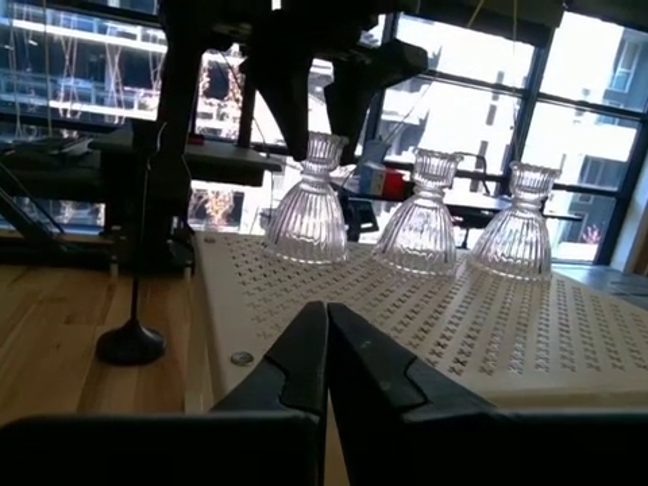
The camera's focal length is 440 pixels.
Depth estimate for the point at (x=138, y=91), please. In feet, please.
10.8
How far is the point at (x=616, y=254) from me, looking through this camera (feet)?
16.5
What distance separates the point at (x=578, y=81) from the camera (feet)?
14.2
Depth of the point at (x=104, y=394) from the viewer (feet)?
1.2
